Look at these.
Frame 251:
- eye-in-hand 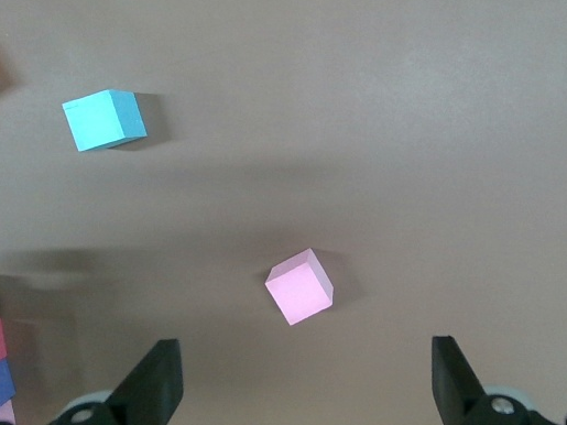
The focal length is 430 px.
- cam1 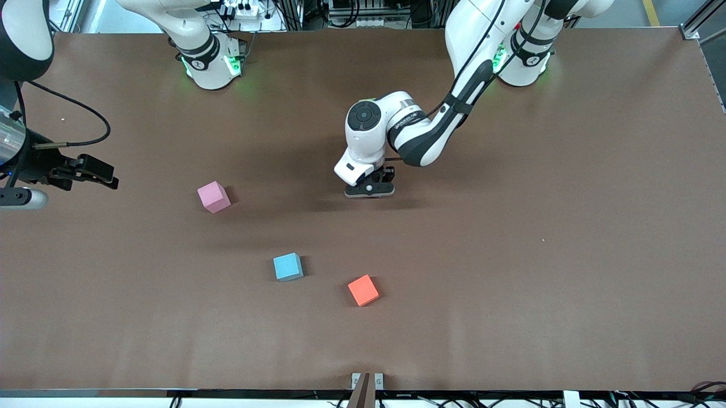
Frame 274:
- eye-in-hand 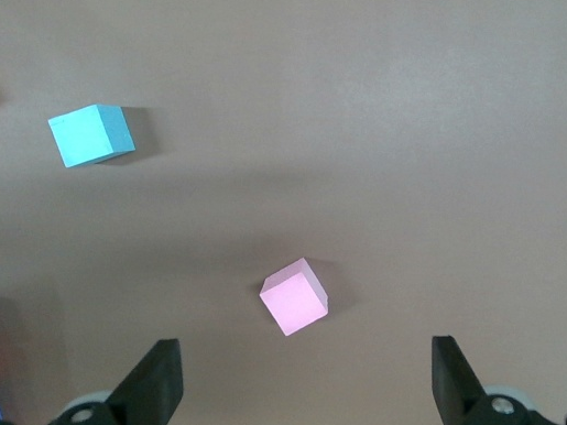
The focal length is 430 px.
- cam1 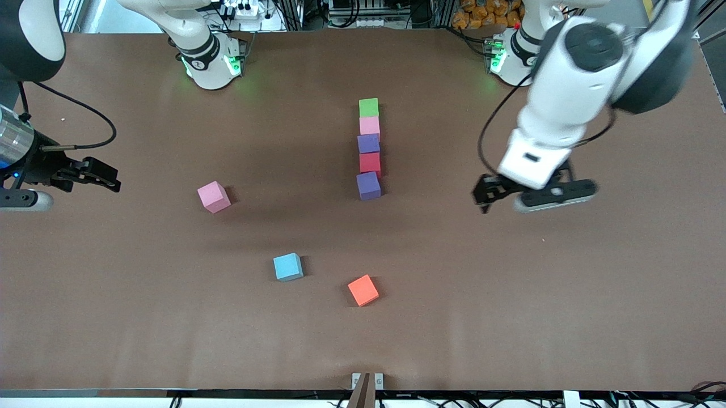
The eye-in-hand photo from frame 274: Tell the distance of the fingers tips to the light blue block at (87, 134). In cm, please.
Straight-line range from the fingertips to the light blue block at (87, 134): 44.3 cm.
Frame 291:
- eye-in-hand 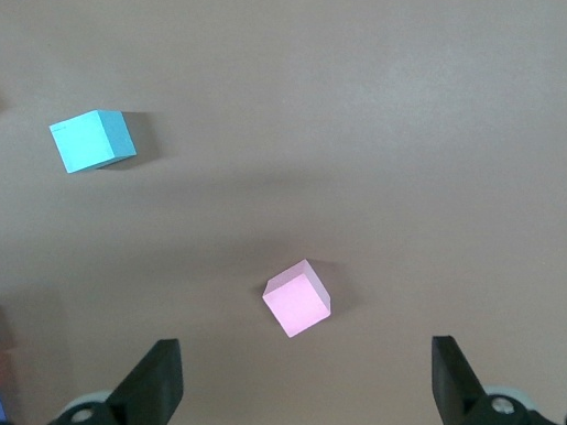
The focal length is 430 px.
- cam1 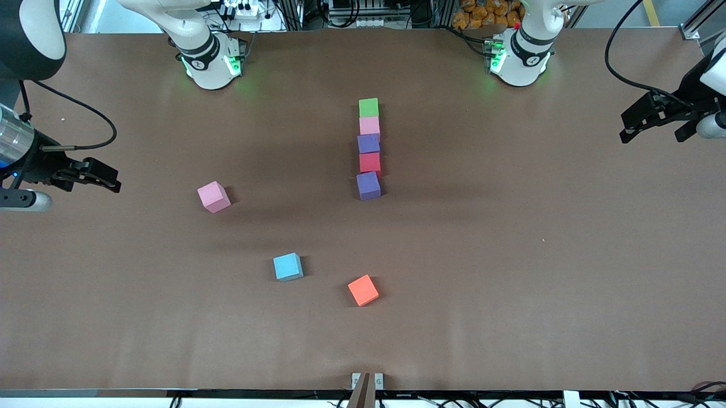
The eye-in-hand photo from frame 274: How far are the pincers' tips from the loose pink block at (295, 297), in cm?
The gap from the gripper tips to the loose pink block at (295, 297) is around 35.0 cm.
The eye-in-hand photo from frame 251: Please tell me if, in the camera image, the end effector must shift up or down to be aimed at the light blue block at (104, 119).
Pointing the TCP at the light blue block at (104, 119) means moving it in the image up.
